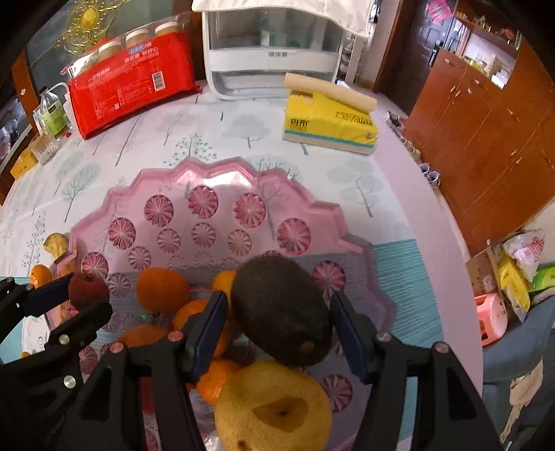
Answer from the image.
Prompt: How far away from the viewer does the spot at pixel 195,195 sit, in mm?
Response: 174

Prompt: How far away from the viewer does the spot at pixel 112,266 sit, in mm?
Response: 151

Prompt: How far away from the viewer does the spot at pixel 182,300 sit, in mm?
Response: 147

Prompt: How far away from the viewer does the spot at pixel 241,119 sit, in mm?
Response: 311

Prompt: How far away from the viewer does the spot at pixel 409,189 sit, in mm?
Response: 269

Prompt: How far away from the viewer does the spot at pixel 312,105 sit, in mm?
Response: 246

